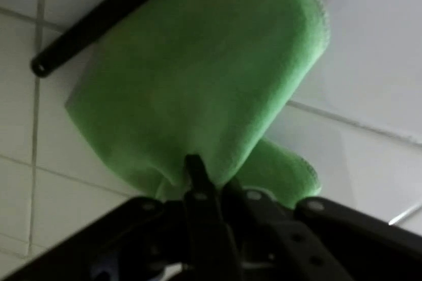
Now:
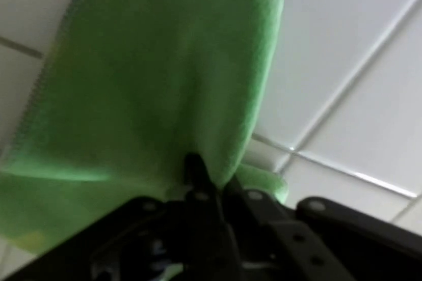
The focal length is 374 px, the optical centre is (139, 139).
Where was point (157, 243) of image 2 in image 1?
on the gripper
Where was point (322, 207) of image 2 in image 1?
on the gripper
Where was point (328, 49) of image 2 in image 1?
out of view
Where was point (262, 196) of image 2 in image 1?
on the gripper
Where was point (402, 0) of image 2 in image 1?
out of view
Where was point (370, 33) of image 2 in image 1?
out of view
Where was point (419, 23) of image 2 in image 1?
out of view
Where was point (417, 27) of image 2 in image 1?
out of view
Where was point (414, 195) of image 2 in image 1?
out of view
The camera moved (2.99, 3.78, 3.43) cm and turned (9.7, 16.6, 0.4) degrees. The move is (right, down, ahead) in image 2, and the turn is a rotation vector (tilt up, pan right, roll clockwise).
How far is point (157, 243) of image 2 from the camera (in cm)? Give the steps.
In image 1: it moves with the camera, so can't triangulate
Depth by eye ≈ 12.1 cm
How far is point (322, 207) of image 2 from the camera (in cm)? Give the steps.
In image 1: it moves with the camera, so can't triangulate
Depth by eye ≈ 11.8 cm
